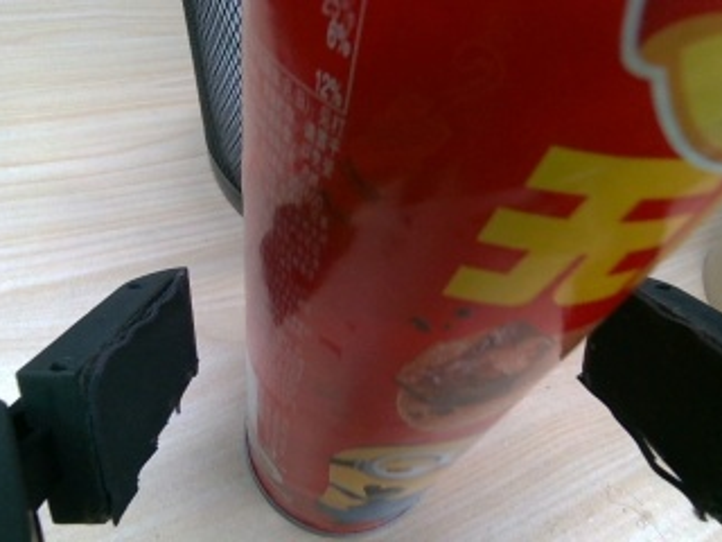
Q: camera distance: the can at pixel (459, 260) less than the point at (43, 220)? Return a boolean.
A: True
